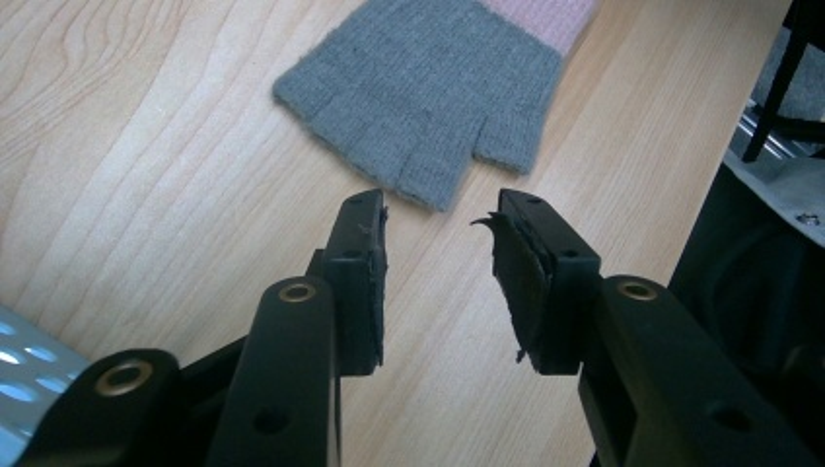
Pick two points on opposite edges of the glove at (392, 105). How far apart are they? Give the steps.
Actual size ~ 12.7 cm
Edge pixels: (286, 105), (547, 105)
Size in pixels = 547 - 286 = 261 px
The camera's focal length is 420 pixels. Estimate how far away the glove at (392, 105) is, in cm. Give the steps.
Depth = focal length * actual size / size in pixels = 420 * 12.7 / 261 = 20.4 cm
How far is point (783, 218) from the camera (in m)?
0.250
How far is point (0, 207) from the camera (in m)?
0.156
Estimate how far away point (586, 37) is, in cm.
23.1
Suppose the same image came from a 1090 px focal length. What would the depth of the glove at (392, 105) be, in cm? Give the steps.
Depth = focal length * actual size / size in pixels = 1090 * 12.7 / 261 = 53.0 cm
